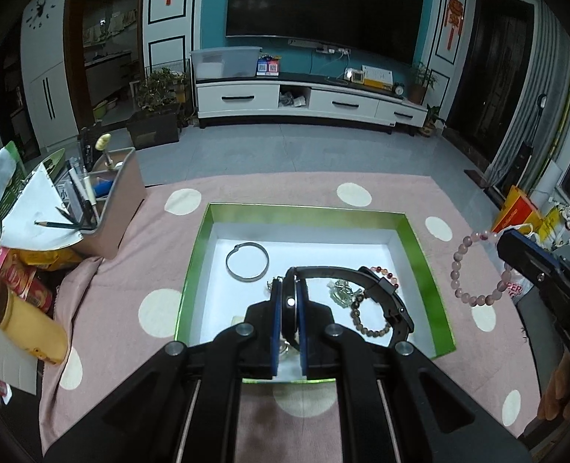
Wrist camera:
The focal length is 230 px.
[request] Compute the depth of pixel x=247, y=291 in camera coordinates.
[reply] 28 centimetres
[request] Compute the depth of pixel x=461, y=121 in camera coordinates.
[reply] 192 centimetres
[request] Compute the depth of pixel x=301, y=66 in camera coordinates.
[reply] 154 centimetres
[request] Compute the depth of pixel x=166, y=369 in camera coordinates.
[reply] 6 centimetres
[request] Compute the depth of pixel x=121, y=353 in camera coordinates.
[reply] 20 centimetres
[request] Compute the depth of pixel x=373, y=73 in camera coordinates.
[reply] 159 centimetres
